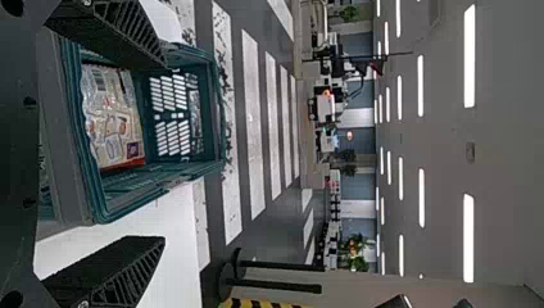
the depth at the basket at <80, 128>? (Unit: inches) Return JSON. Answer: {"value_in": 9.8}
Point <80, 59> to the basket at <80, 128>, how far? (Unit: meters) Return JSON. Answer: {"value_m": 0.063}
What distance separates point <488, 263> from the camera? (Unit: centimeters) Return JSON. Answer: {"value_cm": 317.6}
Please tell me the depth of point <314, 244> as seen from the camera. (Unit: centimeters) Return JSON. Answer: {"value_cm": 905.3}
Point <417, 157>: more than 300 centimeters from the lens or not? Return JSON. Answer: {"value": true}
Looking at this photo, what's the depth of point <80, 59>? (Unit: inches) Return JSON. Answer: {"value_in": 9.8}
